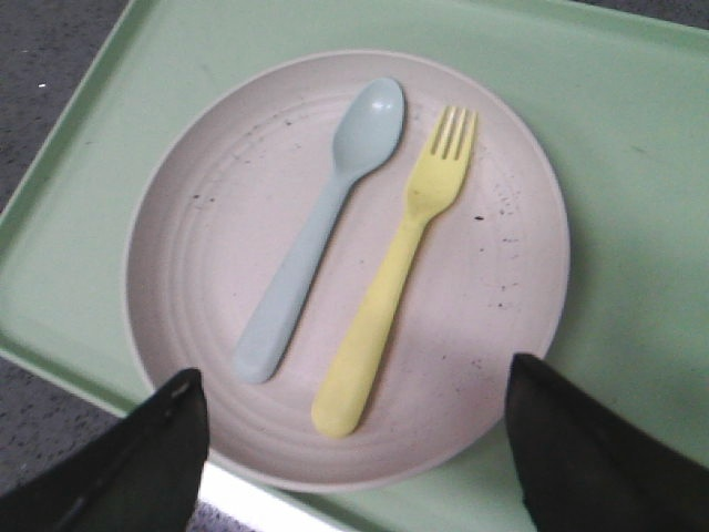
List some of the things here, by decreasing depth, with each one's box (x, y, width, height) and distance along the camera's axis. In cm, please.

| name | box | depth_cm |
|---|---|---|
| light blue spoon | [234, 78, 170, 305] | 27.9 |
| green tray | [0, 0, 709, 531] | 26.5 |
| yellow fork | [311, 106, 165, 332] | 26.4 |
| pink plate | [126, 51, 443, 441] | 24.7 |

